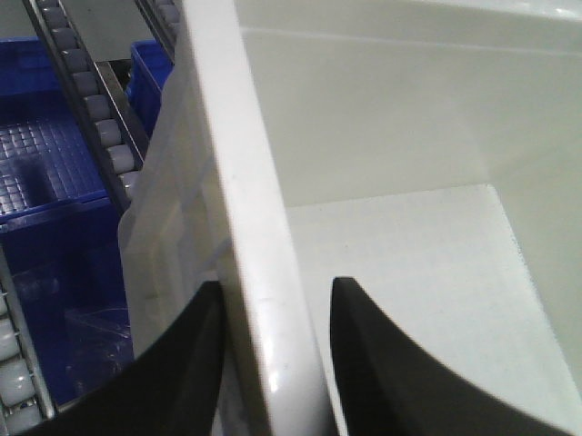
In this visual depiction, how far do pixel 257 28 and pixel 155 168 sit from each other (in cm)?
7.7

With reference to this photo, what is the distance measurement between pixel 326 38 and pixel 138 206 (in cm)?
13.5

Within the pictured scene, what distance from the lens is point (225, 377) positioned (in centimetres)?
11.5

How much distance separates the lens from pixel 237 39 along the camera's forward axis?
0.13m

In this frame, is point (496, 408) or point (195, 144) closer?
point (496, 408)

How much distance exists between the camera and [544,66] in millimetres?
251

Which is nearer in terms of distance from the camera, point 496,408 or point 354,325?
point 496,408

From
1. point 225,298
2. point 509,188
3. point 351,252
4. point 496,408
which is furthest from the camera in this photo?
point 509,188

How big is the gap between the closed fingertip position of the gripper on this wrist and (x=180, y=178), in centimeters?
6.6

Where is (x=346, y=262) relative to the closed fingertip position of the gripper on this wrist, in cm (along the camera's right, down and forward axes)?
(5.1, 1.8, 22.4)

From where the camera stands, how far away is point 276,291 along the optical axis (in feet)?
0.33

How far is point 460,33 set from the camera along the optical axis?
0.670ft

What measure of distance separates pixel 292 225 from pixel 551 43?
0.21 m

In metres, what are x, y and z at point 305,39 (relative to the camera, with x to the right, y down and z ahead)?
(0.010, -0.065, 0.183)

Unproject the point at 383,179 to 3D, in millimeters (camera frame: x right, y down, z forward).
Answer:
(81, -15, 354)

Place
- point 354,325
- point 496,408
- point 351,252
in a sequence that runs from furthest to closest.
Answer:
1. point 351,252
2. point 354,325
3. point 496,408

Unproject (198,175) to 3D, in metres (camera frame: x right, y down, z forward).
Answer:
(-0.024, -0.007, 0.133)

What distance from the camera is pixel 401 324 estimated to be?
35.7 cm

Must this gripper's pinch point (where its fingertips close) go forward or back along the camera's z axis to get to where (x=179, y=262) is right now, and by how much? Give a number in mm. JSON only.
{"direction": "forward", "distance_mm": 66}

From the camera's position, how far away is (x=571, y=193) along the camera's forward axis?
0.38m

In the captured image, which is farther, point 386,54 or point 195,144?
point 386,54

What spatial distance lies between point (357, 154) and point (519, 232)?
221mm

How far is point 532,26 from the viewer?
217mm

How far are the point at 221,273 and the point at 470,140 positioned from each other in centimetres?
27.1

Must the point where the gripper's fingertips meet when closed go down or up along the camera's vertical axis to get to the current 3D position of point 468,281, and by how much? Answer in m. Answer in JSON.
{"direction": "down", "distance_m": 0.040}

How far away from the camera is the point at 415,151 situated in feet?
1.06

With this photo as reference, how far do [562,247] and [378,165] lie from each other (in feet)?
0.65
